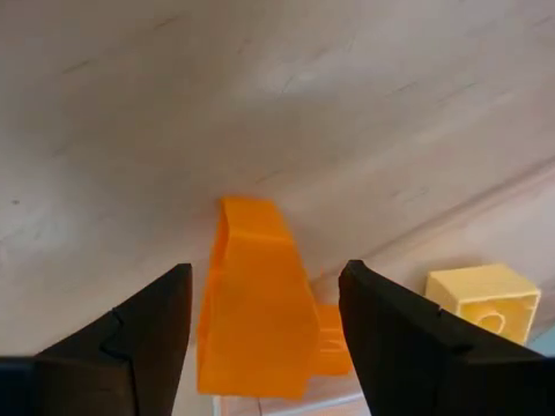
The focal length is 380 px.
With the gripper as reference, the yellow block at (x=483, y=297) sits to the right.
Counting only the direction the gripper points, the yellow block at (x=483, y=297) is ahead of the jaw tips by 0.019 metres.
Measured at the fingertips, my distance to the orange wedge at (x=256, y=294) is 0.007 metres.
